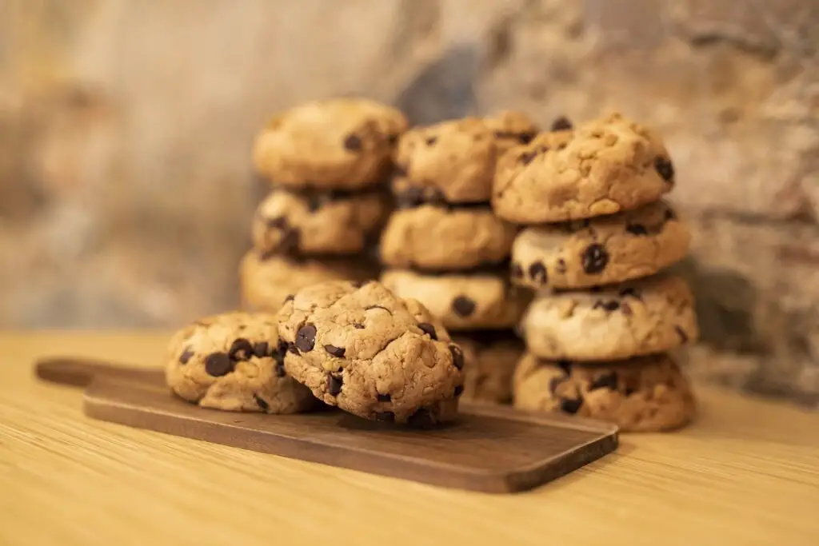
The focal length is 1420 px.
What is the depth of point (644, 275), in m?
0.600
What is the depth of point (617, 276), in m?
0.594
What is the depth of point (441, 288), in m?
0.647
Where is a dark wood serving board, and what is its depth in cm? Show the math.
Location: (354, 440)
Edge pixels: (35, 370), (609, 452)
Size in pixels = sqrt((609 - 35)^2 + (452 - 370)^2) = 580 px
Real size ≈ 22.6 cm
Depth = focal length * real size / size in pixels = 1420 * 22.6 / 580 = 55.3 cm
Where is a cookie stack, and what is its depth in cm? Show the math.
Location: (598, 273)
Edge pixels: (578, 129), (622, 428)
Size in pixels = sqrt((622 - 578)^2 + (428 - 129)^2) = 302 px
Real size ≈ 12.9 cm
Depth = focal length * real size / size in pixels = 1420 * 12.9 / 302 = 60.7 cm
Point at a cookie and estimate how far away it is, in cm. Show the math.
Location: (372, 352)
Edge pixels: (281, 308), (458, 396)
Size in pixels = sqrt((458 - 281)^2 + (396 - 308)^2) = 198 px
Real size ≈ 7.7 cm
Depth = focal length * real size / size in pixels = 1420 * 7.7 / 198 = 55.2 cm
